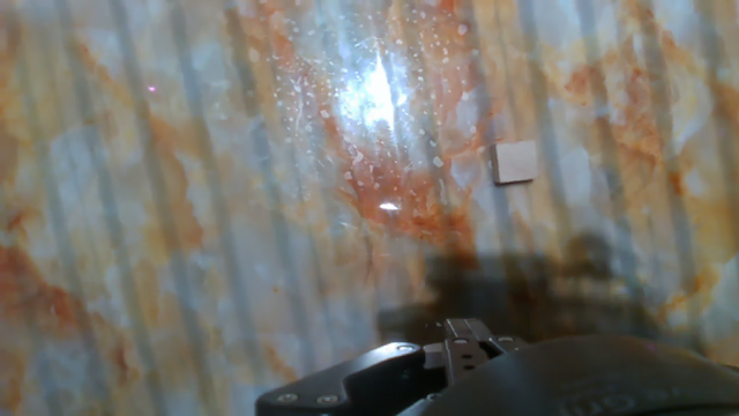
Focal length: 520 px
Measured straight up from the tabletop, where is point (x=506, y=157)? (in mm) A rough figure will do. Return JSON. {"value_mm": 28}
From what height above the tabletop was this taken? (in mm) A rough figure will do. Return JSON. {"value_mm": 426}
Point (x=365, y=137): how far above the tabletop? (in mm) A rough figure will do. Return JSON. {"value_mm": 0}
